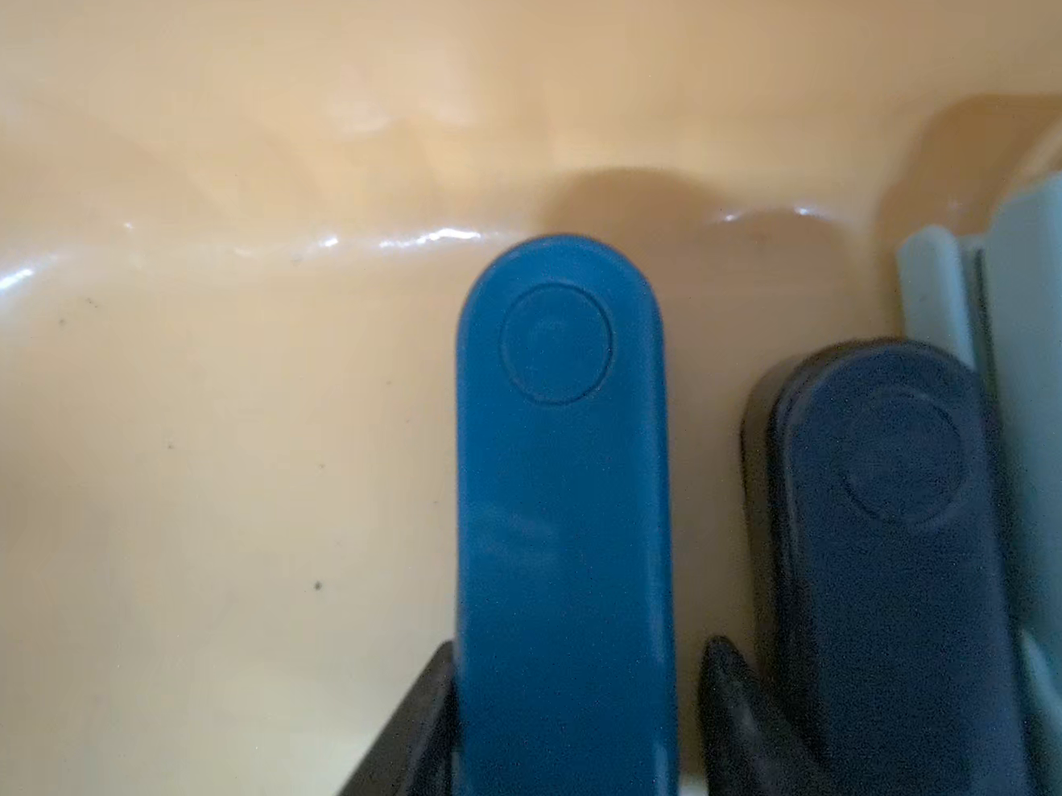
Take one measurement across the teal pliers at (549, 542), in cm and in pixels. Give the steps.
Physical size ≈ 2.9 cm
Endpoints: (458, 542), (670, 542)
Size in pixels = 670 - 458 = 212 px
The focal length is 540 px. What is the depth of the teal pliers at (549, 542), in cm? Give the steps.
Depth = focal length · physical size / size in pixels = 540 · 2.9 / 212 = 7.4 cm
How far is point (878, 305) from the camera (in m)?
0.10
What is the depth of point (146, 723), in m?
0.10
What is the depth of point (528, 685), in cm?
7.2
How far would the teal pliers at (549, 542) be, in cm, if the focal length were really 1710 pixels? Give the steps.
Depth = focal length · physical size / size in pixels = 1710 · 2.9 / 212 = 23.4 cm
